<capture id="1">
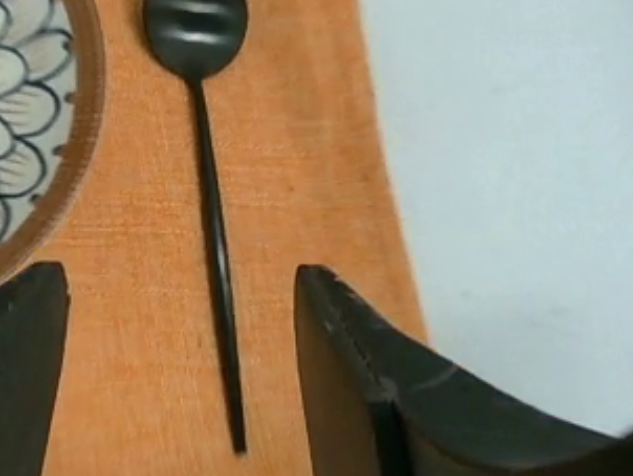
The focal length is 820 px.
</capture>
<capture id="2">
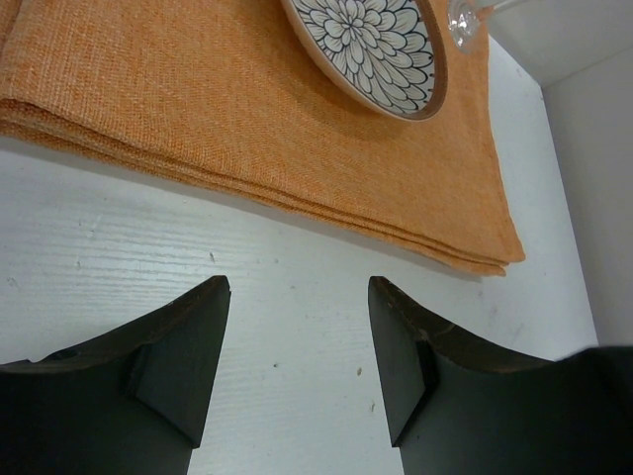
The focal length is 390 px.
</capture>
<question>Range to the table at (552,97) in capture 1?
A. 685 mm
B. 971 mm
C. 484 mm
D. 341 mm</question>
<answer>C</answer>
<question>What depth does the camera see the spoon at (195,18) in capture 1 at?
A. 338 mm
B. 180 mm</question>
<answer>A</answer>
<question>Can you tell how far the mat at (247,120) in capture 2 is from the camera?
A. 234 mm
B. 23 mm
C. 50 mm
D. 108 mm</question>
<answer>A</answer>
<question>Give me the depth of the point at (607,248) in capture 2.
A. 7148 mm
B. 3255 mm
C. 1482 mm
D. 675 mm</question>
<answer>D</answer>
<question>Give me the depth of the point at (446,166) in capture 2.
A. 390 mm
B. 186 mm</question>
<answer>A</answer>
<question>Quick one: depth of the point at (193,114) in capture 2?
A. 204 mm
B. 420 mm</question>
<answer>A</answer>
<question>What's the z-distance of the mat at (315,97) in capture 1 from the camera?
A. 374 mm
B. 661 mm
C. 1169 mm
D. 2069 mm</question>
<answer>A</answer>
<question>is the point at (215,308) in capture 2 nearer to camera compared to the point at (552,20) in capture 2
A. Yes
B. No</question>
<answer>A</answer>
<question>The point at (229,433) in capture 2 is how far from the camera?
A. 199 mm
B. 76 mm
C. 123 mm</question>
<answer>A</answer>
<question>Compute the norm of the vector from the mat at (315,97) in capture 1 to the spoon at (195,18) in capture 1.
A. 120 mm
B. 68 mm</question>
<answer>B</answer>
